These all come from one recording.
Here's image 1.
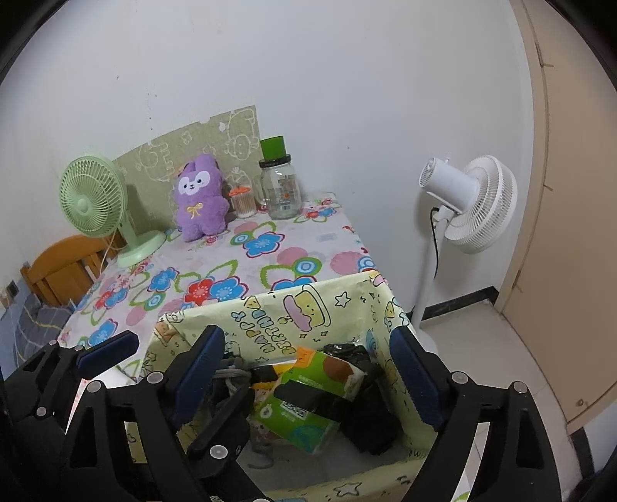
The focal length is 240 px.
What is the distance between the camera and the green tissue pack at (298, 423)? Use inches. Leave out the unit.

5.2

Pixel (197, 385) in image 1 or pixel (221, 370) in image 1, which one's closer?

pixel (197, 385) in image 1

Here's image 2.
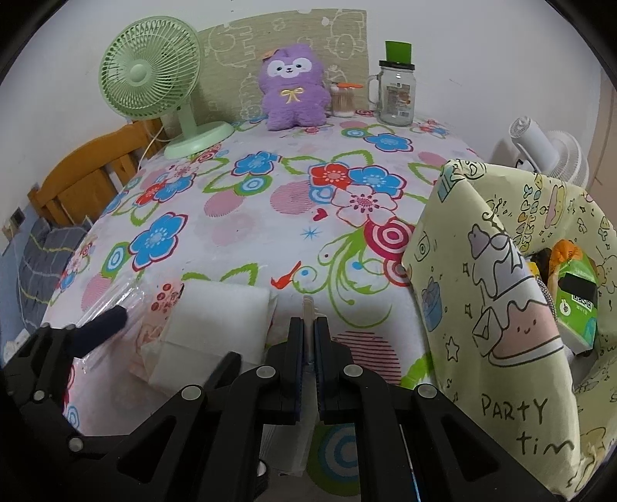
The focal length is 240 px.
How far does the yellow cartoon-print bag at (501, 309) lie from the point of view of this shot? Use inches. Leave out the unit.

2.4

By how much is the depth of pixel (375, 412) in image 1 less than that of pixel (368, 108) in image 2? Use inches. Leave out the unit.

13.4

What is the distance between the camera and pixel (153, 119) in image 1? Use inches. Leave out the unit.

18.3

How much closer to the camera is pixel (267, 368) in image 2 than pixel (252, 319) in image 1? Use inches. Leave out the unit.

4.3

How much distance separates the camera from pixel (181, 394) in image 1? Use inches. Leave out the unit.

2.6

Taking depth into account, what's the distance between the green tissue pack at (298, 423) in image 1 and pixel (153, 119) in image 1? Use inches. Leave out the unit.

29.0

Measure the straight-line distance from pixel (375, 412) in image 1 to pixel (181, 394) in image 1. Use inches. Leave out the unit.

5.5

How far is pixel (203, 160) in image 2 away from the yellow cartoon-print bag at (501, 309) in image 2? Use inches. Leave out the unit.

17.5

